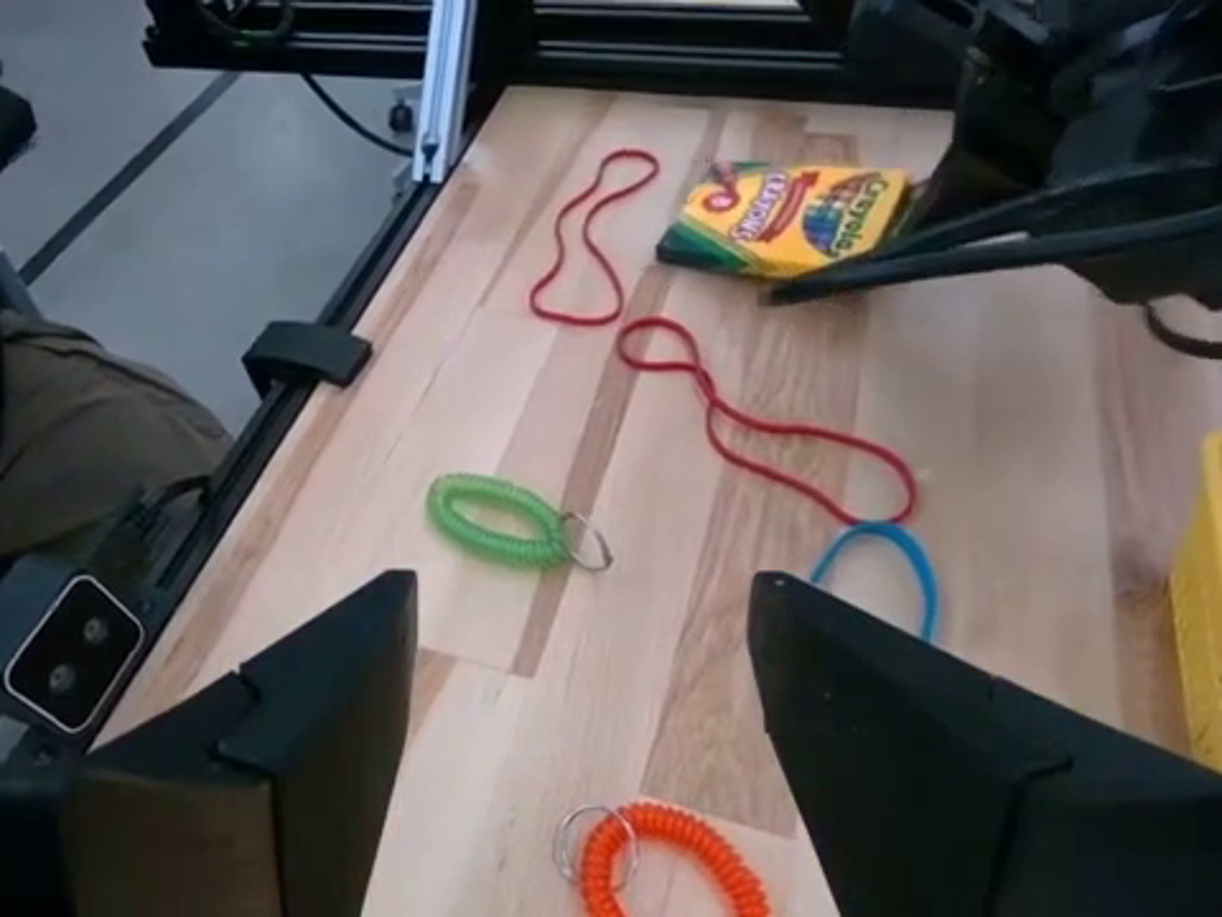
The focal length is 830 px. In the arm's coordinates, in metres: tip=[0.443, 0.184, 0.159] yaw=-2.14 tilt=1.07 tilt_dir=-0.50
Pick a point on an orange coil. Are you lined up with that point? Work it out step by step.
Orange coil: at (660, 824)
Where the gripper would land if lowered straight down: (619, 905)
Offset right in the image ≈ 0.014 m
Offset up in the image ≈ 0.021 m
Image right, in the arm's axes = (cos(yaw), sin(yaw)) = (cos(-2.14), sin(-2.14)) = (-0.539, -0.842)
Image up, in the arm's axes = (-sin(yaw), cos(yaw)) = (0.842, -0.539)
Move = offset right * image right + offset up * image up = 0.014 * (-0.539, -0.842) + 0.021 * (0.842, -0.539) = (0.010, -0.023) m
Goal = tip + move = (0.443, 0.184) + (0.010, -0.023) = (0.453, 0.161) m
Length of the move = sqrt(0.010^2 + (-0.023)^2) = 0.025 m
Lined up (within 0.02 m)? 0.025 >= 0.02, so no
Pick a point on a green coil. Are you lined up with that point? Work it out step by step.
Green coil: at (540, 551)
Where the gripper would land if lowered straight down: (619, 905)
Offset right in the image ≈ -0.018 m
Offset up in the image ≈ 0.118 m
Image right, in the arm's axes = (cos(yaw), sin(yaw)) = (cos(-2.14), sin(-2.14)) = (-0.539, -0.842)
Image up, in the arm's axes = (-sin(yaw), cos(yaw)) = (0.842, -0.539)
Move = offset right * image right + offset up * image up = -0.018 * (-0.539, -0.842) + 0.118 * (0.842, -0.539) = (0.109, -0.048) m
Goal = tip + move = (0.443, 0.184) + (0.109, -0.048) = (0.552, 0.136) m
Length of the move = sqrt(0.109^2 + (-0.048)^2) = 0.119 m
Lined up (within 0.02 m)? 0.119 >= 0.02, so no
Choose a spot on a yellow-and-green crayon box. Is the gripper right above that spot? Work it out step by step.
Yellow-and-green crayon box: at (772, 220)
Where the gripper would land if lowered straight down: (619, 905)
Offset right in the image ≈ 0.099 m
Offset up in the image ≈ 0.284 m
Image right, in the arm's axes = (cos(yaw), sin(yaw)) = (cos(-2.14), sin(-2.14)) = (-0.539, -0.842)
Image up, in the arm's axes = (-sin(yaw), cos(yaw)) = (0.842, -0.539)
Move = offset right * image right + offset up * image up = 0.099 * (-0.539, -0.842) + 0.284 * (0.842, -0.539) = (0.186, -0.236) m
Goal = tip + move = (0.443, 0.184) + (0.186, -0.236) = (0.629, -0.052) m
Length of the move = sqrt(0.186^2 + (-0.236)^2) = 0.300 m
Lined up (within 0.02 m)? 0.300 >= 0.02, so no
